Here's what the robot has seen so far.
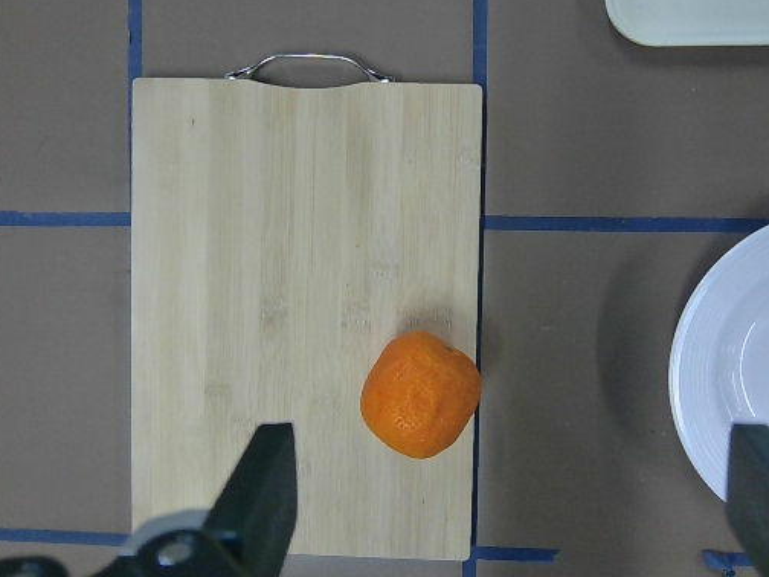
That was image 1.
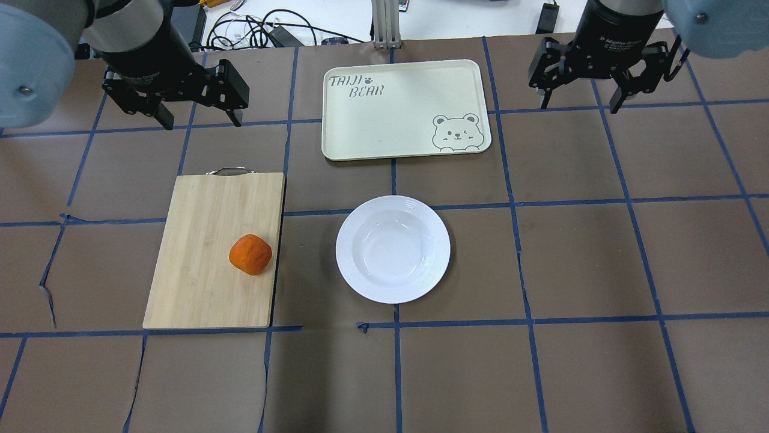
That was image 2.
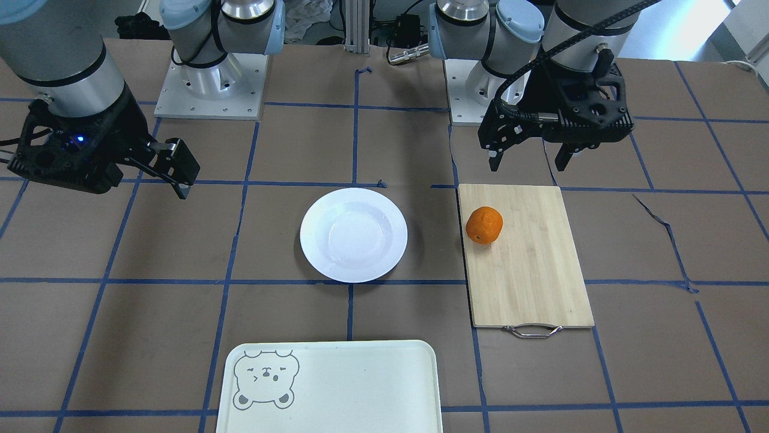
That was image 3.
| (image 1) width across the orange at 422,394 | 6.8 cm |
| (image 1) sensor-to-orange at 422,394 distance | 42.8 cm |
